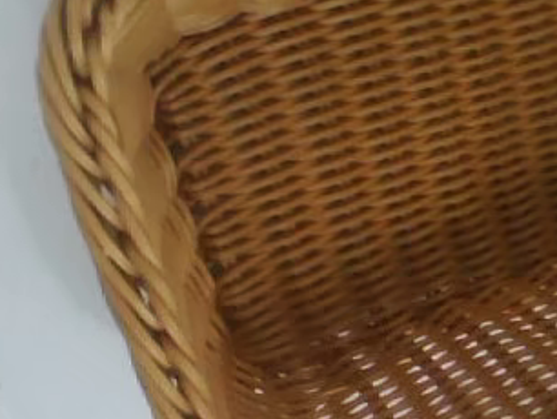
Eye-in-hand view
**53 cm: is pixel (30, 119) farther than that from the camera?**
No.

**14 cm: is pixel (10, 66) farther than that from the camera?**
Yes.

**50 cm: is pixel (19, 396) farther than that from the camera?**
No.

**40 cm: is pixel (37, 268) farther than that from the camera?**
No.

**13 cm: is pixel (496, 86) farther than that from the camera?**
Yes.

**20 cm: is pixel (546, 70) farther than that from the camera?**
Yes.

